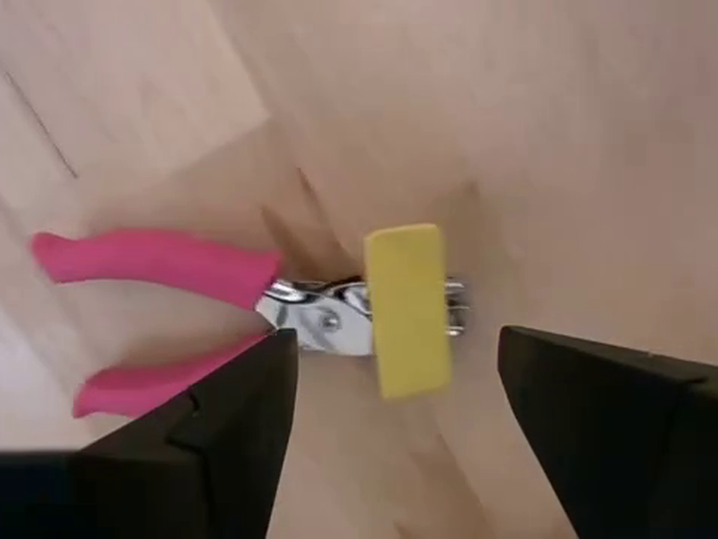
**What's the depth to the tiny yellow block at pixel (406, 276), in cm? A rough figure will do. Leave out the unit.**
14

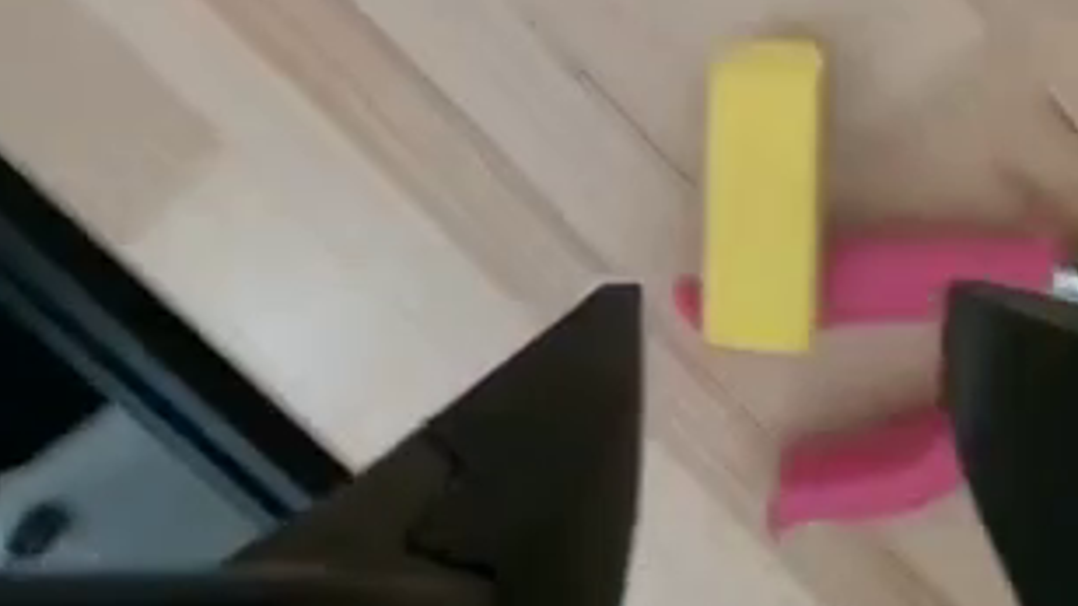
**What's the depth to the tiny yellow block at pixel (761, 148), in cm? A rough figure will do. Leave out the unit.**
21

